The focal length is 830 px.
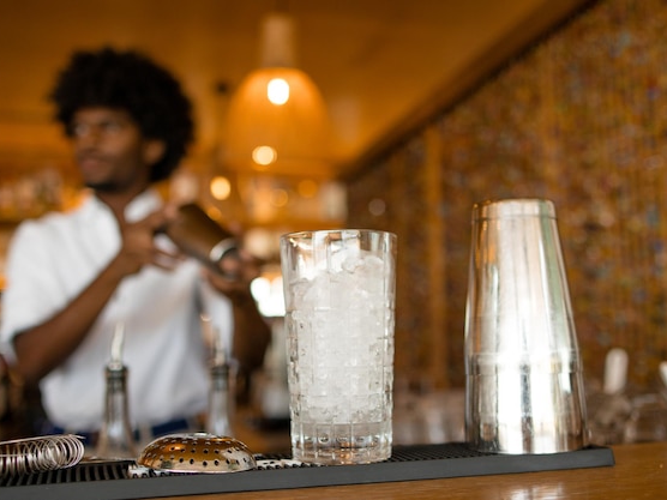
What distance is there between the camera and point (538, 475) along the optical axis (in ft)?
2.24

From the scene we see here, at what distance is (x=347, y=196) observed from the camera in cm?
632

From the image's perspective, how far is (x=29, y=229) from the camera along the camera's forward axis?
1911 millimetres

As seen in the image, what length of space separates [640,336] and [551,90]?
1.00 m

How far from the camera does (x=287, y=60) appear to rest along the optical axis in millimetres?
3087

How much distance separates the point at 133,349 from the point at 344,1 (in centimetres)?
263

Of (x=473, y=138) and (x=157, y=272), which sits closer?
(x=157, y=272)

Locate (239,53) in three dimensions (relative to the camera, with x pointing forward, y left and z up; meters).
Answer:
(4.85, 0.55, 1.16)

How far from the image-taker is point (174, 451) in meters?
0.64

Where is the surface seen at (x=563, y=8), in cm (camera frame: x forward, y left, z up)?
(286, -80, 84)

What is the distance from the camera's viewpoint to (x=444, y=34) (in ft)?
14.4

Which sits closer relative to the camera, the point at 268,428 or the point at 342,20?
the point at 268,428

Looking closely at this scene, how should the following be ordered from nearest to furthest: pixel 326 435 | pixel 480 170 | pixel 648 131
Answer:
1. pixel 326 435
2. pixel 648 131
3. pixel 480 170

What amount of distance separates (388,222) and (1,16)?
2.50 metres

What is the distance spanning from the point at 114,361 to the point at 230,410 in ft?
0.94

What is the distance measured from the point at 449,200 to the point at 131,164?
2.37 metres

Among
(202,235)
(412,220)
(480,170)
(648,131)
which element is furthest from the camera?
(412,220)

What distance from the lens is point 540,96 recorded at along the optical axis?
309cm

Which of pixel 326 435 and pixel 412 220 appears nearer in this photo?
pixel 326 435

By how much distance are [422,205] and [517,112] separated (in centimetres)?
126

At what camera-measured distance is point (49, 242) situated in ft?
6.32

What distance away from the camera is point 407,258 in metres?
4.73

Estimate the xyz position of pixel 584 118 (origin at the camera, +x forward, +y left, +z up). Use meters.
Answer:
(2.76, -0.84, 0.44)
